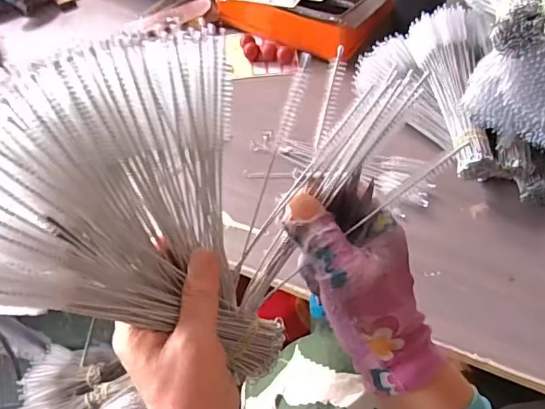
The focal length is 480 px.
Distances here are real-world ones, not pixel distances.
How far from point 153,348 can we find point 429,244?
0.369 meters

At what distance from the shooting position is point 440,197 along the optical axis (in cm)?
57.9

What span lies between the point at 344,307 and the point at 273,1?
2.053ft

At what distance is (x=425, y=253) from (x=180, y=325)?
348 millimetres

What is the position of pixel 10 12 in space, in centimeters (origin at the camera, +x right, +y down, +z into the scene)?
(-43.8, -32.4, 86.6)

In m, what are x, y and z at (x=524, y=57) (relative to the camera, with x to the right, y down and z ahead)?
(0.239, -0.139, 0.438)

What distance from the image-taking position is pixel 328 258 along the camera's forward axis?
273 millimetres

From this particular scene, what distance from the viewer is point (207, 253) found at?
0.303 m

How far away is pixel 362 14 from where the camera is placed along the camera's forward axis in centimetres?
71.7

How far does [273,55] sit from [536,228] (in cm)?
46.2

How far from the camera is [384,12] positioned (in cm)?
76.2

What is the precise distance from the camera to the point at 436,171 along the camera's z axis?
0.590m

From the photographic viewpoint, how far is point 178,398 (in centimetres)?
26.8

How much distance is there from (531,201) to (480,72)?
0.577ft

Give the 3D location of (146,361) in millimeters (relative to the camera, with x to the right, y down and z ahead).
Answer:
(-71, 90, 278)

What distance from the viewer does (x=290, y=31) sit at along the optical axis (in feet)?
2.508

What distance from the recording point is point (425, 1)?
71.1 cm

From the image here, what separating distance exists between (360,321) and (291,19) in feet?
1.962
